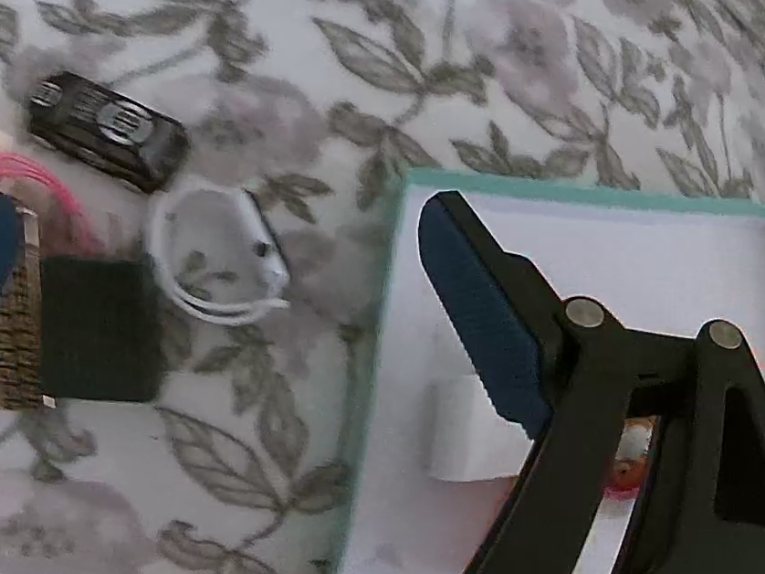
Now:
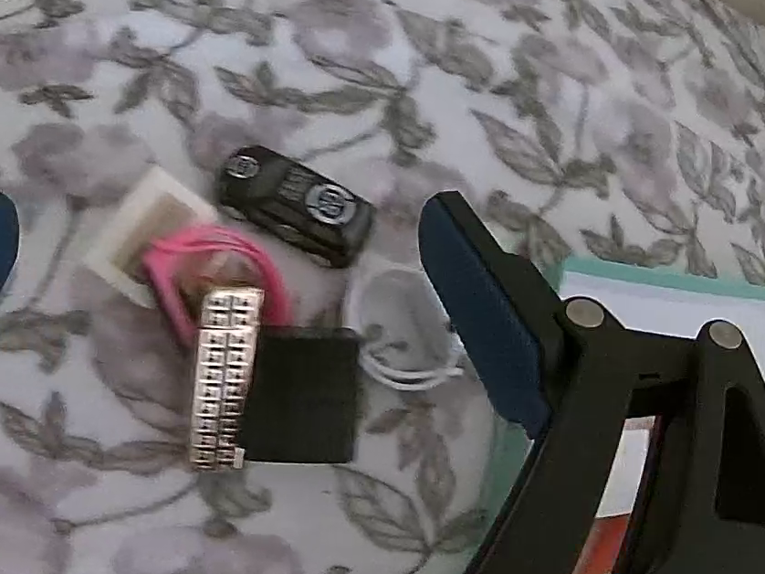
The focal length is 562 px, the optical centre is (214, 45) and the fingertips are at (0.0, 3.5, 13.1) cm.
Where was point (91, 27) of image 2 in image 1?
out of view
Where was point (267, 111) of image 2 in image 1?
[83, 38]
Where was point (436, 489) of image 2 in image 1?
[282, 438]
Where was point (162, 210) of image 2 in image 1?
out of view
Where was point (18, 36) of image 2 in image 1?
out of view
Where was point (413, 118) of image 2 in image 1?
[242, 32]
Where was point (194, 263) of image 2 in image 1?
out of view
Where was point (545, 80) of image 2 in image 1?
out of view
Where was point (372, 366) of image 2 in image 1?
[179, 296]
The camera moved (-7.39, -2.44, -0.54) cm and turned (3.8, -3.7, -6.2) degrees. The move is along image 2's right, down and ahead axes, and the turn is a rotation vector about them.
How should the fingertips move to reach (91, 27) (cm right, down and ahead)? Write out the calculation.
Same point in image 1: out of view, so can't triangulate
Depth by eye ≈ 29.5 cm
Right of the camera ≈ -6.6 cm
Down from the camera ≈ -0.9 cm
Offset = (right, down, depth) - fingertips = (-6.6, -0.9, 29.5) - (0.0, 3.5, 13.1) = (-6.6, -4.4, 16.4) cm
Between the fingers? no
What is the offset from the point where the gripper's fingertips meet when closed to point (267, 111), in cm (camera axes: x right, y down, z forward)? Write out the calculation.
Same point in image 1: (83, 38)
Lens distortion: small
With the camera's turn undone = (83, 38) rotated by (-3.8, 3.7, 6.2) degrees = (120, 63)
Shift in x = 120 - 267 = -147 px
Pixels from centre = 120 - 214 = -94 px
Depth = (focal length × move right - pixels from centre × move ahead) / shift = (562 × (-7.39) - (-94) × (-0.54)) / (-147) = (-4153.18 - 50.76) / (-147) = -4203.94 / (-147) = 28.6 cm
Right of the camera = (x - centre x) × depth / focal length = (267 - 214) × 28.6 / 562 = 2.7 cm
Down from the camera = (y - centre y) × depth / focal length = (111 - 45) × 28.6 / 562 = 3.4 cm
Offset = (right, down, depth) - fingertips = (2.7, 3.4, 28.6) - (0.0, 3.5, 13.1) = (2.7, -0.1, 15.5) cm
Between the fingers? no
